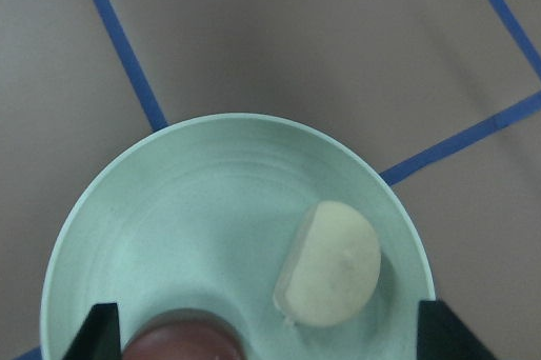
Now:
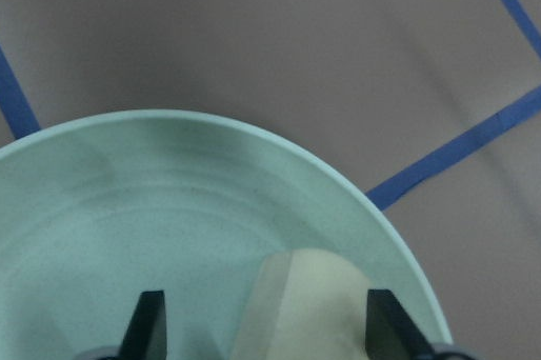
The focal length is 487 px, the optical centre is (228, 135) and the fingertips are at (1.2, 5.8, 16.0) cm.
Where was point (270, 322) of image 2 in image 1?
[306, 245]
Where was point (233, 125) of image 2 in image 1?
[291, 124]
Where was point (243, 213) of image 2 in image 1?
[294, 181]
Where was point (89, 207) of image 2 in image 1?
[197, 173]
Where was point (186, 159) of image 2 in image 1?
[258, 145]
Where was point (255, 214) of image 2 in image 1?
[302, 182]
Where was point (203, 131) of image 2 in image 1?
[270, 127]
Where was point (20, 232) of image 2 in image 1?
[157, 186]
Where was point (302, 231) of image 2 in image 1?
[333, 194]
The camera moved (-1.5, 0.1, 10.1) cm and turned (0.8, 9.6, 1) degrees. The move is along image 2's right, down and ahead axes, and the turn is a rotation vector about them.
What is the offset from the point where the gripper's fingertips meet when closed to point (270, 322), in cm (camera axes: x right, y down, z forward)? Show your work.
In image 1: (306, 245)
Lens distortion: small
Without the rotation = (306, 245) rotated by (-0.8, -9.6, -1) degrees = (226, 250)
Parallax in y = 250 - 322 = -72 px
Pixels from centre = 250 - 135 = 115 px
Depth = (focal length * move down - pixels from centre * move ahead) / parallax = (487 * 0.1 - 115 * 10.1) / (-72) = (48.7 - 1161.5) / (-72) = -1112.8 / (-72) = 15.5 cm
Right of the camera = (x - centre x) * depth / focal length = (270 - 228) * 15.5 / 487 = 1.3 cm
Down from the camera = (y - centre y) * depth / focal length = (322 - 135) * 15.5 / 487 = 6.0 cm
From the fingertips = (right, down, depth) - fingertips = (1.3, 6.0, 15.5) - (1.2, 5.8, 16.0) = (0.1, 0.2, -0.5) cm
Would the fingertips close on that exact spot? yes
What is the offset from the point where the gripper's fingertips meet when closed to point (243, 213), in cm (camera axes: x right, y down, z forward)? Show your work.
In image 1: (294, 181)
Lens distortion: small
Without the rotation = (294, 181) rotated by (-0.8, -9.6, -1) degrees = (213, 187)
Parallax in x = 213 - 243 = -30 px
Pixels from centre = 213 - 228 = -15 px
Depth = (focal length * move right - pixels from centre * move ahead) / parallax = (487 * (-1.5) - (-15) * 10.1) / (-30) = (-730.5 - (-151.5)) / (-30) = -579 / (-30) = 19.3 cm
Right of the camera = (x - centre x) * depth / focal length = (243 - 228) * 19.3 / 487 = 0.6 cm
Down from the camera = (y - centre y) * depth / focal length = (213 - 135) * 19.3 / 487 = 3.1 cm
From the fingertips = (right, down, depth) - fingertips = (0.6, 3.1, 19.3) - (1.2, 5.8, 16.0) = (-0.6, -2.7, 3.3) cm
Would the fingertips close on that exact spot? no
